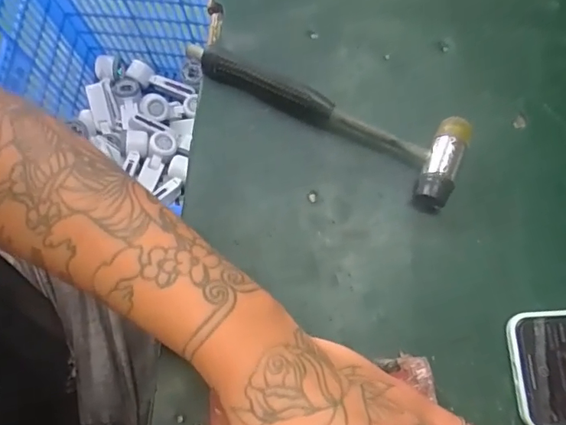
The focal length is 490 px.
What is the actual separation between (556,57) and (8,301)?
0.474 meters

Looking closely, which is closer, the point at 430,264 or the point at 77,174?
the point at 77,174

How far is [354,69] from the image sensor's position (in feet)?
1.240

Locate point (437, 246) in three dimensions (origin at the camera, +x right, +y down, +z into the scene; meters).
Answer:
(0.108, 0.024, 0.343)

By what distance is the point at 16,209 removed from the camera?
269mm

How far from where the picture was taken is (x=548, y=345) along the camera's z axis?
0.315 meters

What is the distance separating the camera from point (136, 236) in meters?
0.266

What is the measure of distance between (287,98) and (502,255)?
188 millimetres

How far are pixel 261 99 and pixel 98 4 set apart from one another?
777mm

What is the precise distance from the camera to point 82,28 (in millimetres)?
1059

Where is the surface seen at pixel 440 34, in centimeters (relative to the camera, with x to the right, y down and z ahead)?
(12.4, -13.9, 38.3)

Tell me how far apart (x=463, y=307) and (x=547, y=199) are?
104 millimetres

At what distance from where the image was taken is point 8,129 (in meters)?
0.275

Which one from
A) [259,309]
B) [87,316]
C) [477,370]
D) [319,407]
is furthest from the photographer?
[87,316]

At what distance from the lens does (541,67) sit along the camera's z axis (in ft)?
1.232

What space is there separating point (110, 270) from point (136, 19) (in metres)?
0.893

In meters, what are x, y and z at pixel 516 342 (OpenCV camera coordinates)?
(0.153, 0.085, 0.321)

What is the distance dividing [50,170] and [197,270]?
101 mm

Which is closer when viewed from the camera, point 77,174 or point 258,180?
point 77,174

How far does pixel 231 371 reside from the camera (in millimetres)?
239

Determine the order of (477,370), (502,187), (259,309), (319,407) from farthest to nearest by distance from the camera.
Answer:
(502,187) → (477,370) → (259,309) → (319,407)

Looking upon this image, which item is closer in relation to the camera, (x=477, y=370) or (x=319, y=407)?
(x=319, y=407)

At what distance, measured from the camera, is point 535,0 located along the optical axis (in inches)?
15.29
